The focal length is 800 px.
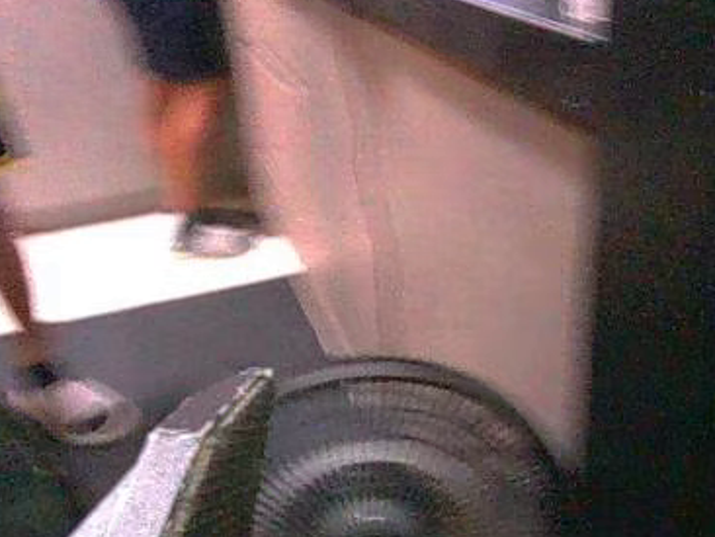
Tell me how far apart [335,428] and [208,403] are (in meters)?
0.48

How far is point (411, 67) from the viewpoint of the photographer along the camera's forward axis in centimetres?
76.1

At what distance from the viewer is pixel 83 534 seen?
0.08 metres

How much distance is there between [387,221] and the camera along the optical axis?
3.000 feet

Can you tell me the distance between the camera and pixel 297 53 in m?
1.10

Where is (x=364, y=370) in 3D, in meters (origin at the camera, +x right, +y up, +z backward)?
(0.006, -0.072, -0.560)

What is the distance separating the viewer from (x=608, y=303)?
368 millimetres

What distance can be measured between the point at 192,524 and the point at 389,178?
2.686 feet

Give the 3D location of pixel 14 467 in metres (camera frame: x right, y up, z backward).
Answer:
(-0.187, -0.109, -0.444)

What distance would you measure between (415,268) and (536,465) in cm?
34.2

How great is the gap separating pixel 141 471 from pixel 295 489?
1.646 ft

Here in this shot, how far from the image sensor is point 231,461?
8.9 centimetres

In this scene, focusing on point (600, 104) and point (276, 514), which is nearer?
point (600, 104)

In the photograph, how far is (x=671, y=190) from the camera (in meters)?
0.30

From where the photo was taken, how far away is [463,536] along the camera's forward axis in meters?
0.58

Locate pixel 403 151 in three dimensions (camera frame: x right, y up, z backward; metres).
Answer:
(0.049, 0.122, -0.835)

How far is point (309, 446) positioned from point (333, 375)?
0.05 meters

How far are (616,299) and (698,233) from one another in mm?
72

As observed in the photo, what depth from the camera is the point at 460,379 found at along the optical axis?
56.2cm
